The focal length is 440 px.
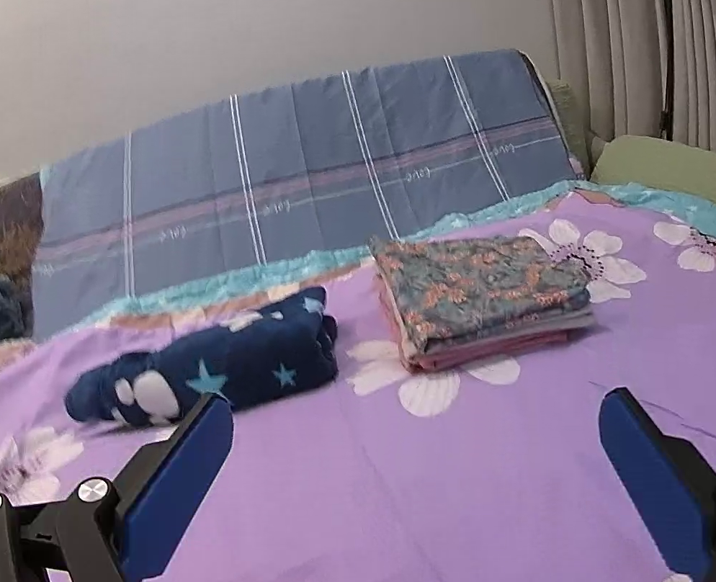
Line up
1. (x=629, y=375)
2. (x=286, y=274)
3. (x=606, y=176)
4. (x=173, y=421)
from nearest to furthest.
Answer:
(x=629, y=375), (x=173, y=421), (x=286, y=274), (x=606, y=176)

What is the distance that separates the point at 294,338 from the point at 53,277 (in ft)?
2.527

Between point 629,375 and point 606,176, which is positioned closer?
point 629,375

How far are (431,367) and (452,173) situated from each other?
0.758m

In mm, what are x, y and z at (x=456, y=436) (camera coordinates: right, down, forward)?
(83, 127, 365)

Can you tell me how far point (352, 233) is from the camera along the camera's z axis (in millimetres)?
1026

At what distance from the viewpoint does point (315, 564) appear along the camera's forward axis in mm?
284

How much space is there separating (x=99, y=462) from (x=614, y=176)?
128.9cm

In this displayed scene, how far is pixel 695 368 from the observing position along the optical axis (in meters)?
0.337

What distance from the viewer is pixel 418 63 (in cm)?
114.1

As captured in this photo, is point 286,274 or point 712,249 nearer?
point 712,249

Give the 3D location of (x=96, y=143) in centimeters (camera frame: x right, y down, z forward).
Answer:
(-79.4, -41.6, 110.1)

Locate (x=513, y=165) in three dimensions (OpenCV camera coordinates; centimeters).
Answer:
(41.0, -33.5, 109.5)

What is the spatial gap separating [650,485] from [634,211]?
0.859 metres

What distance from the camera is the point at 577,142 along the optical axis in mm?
1229

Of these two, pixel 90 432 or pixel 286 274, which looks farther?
pixel 286 274

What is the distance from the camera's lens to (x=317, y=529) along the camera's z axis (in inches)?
12.35

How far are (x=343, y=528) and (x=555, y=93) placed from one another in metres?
1.352

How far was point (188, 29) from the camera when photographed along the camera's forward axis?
1.072 meters

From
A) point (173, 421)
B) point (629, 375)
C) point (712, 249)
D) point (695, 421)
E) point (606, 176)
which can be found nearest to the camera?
point (695, 421)

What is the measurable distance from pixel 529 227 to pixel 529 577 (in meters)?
0.677

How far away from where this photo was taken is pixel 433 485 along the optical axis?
12.82 inches

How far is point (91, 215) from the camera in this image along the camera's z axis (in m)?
0.961
